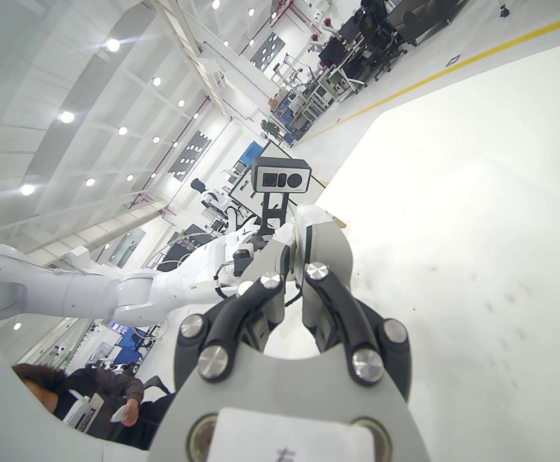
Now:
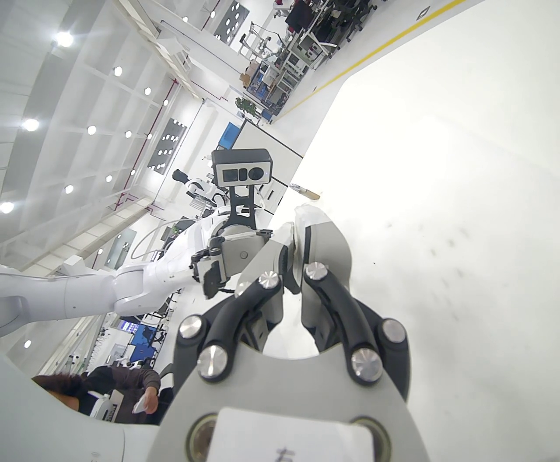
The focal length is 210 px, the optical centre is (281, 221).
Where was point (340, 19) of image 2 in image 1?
[370, 60]
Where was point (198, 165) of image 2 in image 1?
[216, 177]
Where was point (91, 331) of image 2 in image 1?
[82, 324]
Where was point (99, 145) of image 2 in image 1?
[127, 146]
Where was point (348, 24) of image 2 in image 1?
[377, 65]
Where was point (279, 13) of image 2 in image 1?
[313, 48]
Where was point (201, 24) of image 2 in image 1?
[239, 50]
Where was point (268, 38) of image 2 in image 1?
[300, 70]
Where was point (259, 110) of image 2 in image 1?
[282, 133]
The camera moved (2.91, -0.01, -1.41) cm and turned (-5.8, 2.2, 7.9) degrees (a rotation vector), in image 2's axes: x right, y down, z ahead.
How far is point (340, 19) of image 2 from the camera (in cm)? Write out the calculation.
In image 1: (370, 60)
Lens distortion: too large to triangulate
Depth by eye ≈ 380.9 cm
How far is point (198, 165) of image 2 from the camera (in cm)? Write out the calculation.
In image 1: (216, 177)
Lens distortion: small
With the camera's turn undone = (216, 177) rotated by (5.8, -2.2, -7.9) degrees = (198, 164)
Parallax in y = 164 − 165 = -1 px, too small to triangulate
Depth by eye ≈ 592.4 cm
